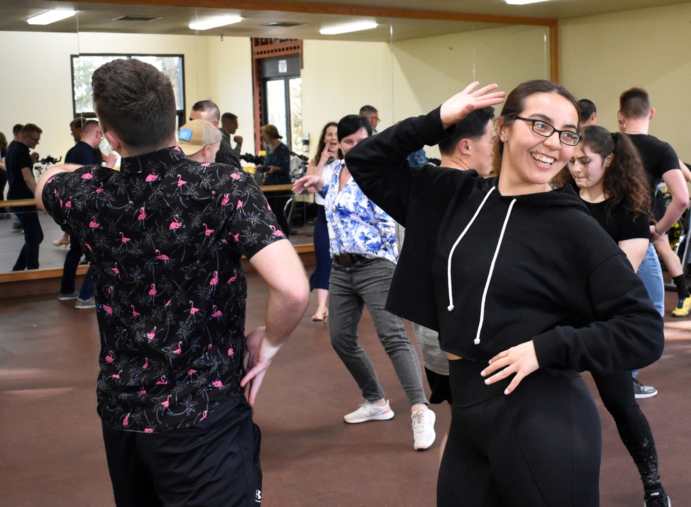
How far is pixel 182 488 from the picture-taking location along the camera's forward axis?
5.50 feet

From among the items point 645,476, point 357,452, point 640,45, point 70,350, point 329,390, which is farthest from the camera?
point 640,45

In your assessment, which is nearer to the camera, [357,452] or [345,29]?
[357,452]

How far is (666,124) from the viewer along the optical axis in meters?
9.31

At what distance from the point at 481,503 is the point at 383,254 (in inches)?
80.3

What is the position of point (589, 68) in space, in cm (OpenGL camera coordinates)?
(312, 237, -1018)

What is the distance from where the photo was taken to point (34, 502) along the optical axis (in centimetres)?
321

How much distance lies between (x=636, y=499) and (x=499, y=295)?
1.82 metres

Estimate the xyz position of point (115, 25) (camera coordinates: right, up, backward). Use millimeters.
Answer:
(-2350, 2336, -8141)

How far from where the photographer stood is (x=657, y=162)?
4.42 metres

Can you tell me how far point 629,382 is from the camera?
2.67m

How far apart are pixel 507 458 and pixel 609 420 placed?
2529 mm

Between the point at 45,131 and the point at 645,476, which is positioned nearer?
the point at 645,476

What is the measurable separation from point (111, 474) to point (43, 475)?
74.5 inches

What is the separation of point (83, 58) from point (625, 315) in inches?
296

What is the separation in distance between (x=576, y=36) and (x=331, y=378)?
7299 mm

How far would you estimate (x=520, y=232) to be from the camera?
169 cm

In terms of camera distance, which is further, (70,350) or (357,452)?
(70,350)

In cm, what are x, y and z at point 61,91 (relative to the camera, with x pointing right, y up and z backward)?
(-290, 165, -811)

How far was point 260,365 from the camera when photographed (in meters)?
1.78

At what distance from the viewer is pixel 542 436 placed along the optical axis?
1.61 m

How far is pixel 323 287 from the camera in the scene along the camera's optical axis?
246 inches

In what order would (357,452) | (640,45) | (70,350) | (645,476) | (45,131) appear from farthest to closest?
(640,45) > (45,131) > (70,350) > (357,452) > (645,476)
